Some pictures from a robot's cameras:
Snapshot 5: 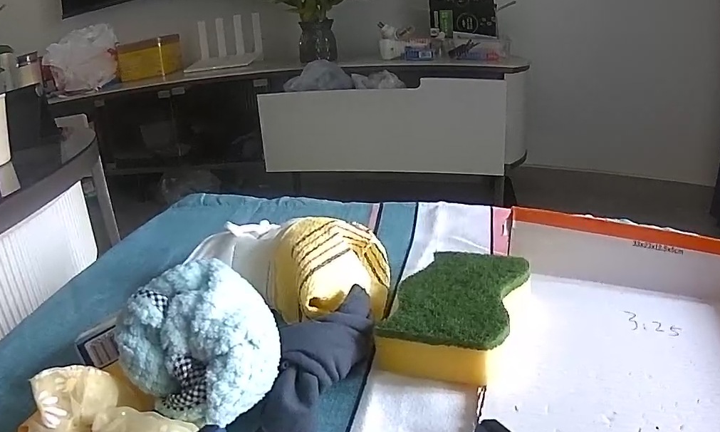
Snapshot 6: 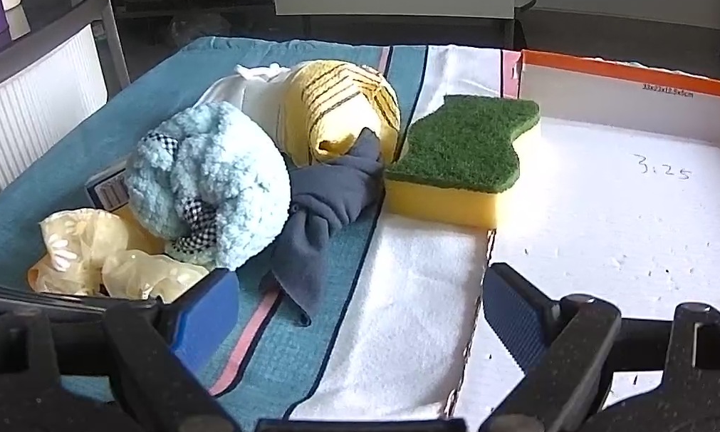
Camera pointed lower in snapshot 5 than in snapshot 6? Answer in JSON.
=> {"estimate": "no"}
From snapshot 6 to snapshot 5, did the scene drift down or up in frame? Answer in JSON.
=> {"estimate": "down"}
